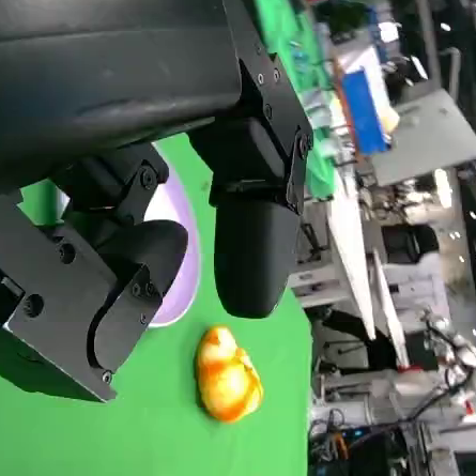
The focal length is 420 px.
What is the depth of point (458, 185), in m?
5.183
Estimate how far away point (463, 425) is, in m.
2.438
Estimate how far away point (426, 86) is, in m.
5.233
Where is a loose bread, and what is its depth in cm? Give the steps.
Position in the image: (228, 373)
Endpoints: (202, 337), (244, 416)
Span in the image = sqrt((244 - 202)**2 + (416 - 337)**2) = 89 px
Real span ~ 9.5 cm
Distance = focal length * real span / span in the image = 420 * 9.5 / 89 = 44.8 cm
